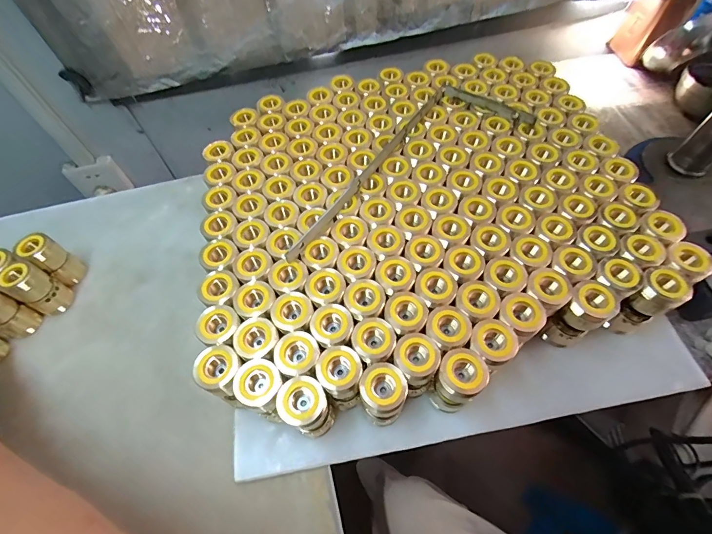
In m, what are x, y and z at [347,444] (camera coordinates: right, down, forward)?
(-0.009, 0.183, 0.371)

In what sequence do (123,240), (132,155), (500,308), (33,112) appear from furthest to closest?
1. (132,155)
2. (33,112)
3. (123,240)
4. (500,308)

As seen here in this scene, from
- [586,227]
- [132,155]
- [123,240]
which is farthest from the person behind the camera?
[132,155]

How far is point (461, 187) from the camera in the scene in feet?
1.388

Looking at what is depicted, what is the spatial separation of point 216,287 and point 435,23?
0.573 m

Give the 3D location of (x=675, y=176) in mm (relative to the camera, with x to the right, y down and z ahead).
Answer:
(426, -121, 482)

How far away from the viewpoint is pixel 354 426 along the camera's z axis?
0.380 meters

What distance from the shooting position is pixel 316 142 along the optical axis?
479 mm

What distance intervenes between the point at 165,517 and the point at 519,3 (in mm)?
862

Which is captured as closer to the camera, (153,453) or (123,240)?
(153,453)

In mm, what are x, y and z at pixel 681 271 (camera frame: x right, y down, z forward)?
(319, 5, 354)

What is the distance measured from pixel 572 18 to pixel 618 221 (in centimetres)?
49.8

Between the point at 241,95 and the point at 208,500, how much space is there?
0.606 metres

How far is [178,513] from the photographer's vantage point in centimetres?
33.4

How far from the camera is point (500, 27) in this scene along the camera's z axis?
25.78 inches

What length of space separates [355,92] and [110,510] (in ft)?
1.846

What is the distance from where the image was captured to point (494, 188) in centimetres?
42.4

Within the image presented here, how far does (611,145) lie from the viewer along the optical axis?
442 millimetres

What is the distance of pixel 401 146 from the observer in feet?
1.519

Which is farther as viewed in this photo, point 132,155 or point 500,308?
point 132,155

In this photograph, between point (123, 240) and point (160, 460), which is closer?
point (160, 460)

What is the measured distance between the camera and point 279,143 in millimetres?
486

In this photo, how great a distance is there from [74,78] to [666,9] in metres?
0.952
